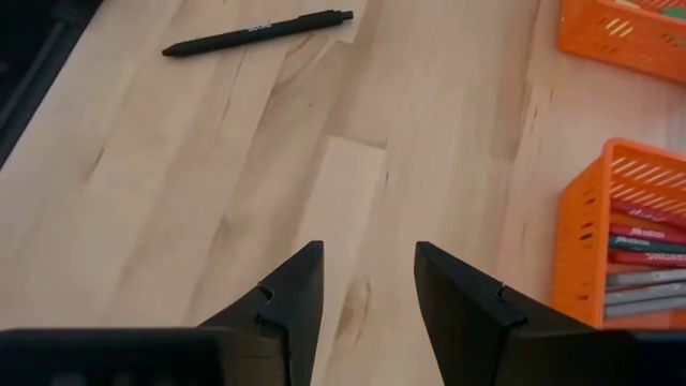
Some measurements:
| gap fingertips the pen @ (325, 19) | 0.221 m. |
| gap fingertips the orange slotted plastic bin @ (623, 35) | 0.269 m. |
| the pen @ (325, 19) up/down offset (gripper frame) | 0.088 m up. |
